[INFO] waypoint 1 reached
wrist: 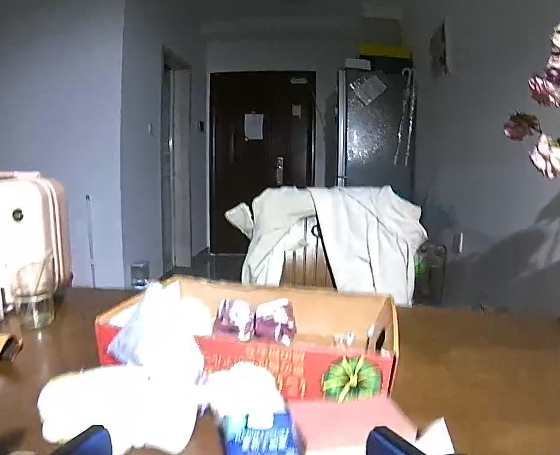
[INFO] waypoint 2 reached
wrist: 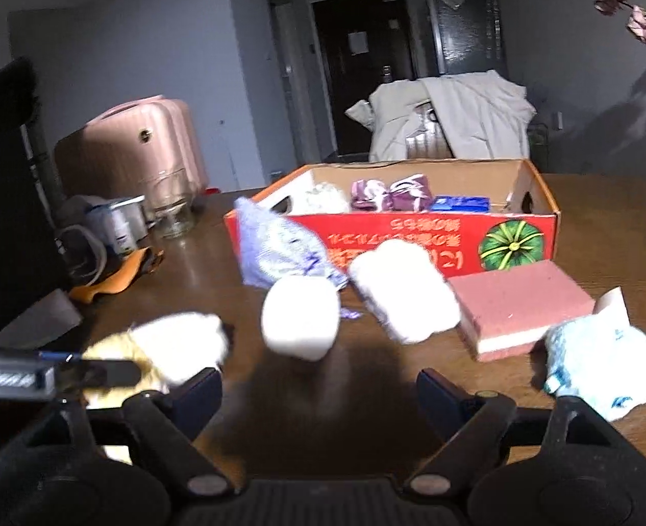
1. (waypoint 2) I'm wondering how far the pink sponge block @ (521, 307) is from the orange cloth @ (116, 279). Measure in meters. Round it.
About 0.5 m.
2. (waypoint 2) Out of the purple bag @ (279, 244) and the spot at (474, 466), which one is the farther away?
The purple bag @ (279, 244).
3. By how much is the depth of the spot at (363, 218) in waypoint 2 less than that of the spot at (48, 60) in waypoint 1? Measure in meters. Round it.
2.5 m.
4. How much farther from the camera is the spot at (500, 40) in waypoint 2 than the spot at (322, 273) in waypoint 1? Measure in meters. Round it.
1.1 m.
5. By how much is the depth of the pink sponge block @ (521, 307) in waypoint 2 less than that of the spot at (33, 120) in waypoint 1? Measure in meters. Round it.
2.7 m.
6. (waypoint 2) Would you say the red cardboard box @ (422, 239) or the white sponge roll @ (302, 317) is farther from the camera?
The red cardboard box.
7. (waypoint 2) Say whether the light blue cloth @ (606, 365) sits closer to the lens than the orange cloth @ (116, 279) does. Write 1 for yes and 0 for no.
1
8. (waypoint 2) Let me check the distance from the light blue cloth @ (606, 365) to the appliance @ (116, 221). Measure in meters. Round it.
About 0.6 m.
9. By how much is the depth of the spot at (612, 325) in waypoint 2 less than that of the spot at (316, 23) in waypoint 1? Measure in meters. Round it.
4.4 m.
